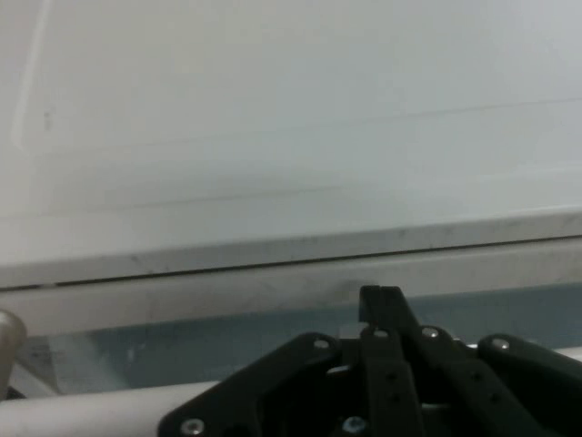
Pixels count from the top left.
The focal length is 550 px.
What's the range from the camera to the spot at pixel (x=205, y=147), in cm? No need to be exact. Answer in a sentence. It's about 23 centimetres away.
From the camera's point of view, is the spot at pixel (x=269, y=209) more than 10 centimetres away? yep
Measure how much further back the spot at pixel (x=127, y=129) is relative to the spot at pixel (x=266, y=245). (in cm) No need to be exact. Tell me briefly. Looks like 3 centimetres.
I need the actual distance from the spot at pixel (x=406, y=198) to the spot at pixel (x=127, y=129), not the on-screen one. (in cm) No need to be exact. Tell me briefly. About 12 centimetres, straight-line.
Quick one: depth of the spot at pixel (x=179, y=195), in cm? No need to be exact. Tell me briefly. About 21 centimetres from the camera.
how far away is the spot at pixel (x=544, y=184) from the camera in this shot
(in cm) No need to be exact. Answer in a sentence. It's roughly 21 centimetres from the lens.
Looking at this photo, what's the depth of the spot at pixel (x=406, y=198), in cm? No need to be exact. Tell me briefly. About 21 centimetres from the camera.
